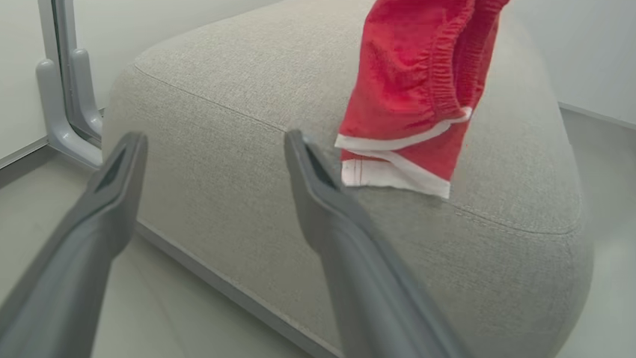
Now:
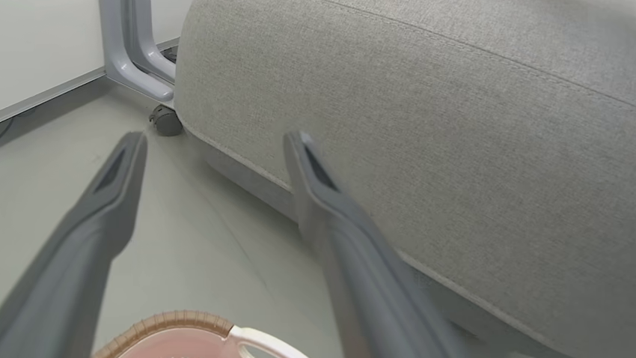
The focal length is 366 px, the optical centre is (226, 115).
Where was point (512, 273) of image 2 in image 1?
hidden
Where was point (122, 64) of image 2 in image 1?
[63, 133]
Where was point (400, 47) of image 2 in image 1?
[263, 145]
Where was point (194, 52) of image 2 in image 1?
[112, 137]
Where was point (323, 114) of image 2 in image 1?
[213, 198]
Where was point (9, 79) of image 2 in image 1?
out of view
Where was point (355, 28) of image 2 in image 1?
[230, 127]
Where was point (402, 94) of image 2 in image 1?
[268, 185]
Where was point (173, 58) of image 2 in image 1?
hidden
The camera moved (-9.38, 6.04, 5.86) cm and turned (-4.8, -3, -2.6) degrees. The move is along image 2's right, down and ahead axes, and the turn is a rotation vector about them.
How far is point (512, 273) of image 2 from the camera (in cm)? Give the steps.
Same point in image 1: hidden, so can't triangulate
Estimated depth ≈ 30.9 cm
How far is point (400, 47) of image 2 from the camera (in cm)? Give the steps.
Same point in image 1: (263, 145)
Lens distortion: small
Corrected for the turn = (263, 145) rotated by (4.8, 3, 2.6) degrees = (282, 116)
Parallax in x = 282 − 400 = -118 px
Pixels from centre = 282 − 226 = 56 px
Depth = (focal length × move right − pixels from centre × move ahead) / parallax = (366 × (-9.38) − 56 × 5.86) / (-118) = (-3433.08 − 328.16) / (-118) = -3761.24 / (-118) = 31.9 cm
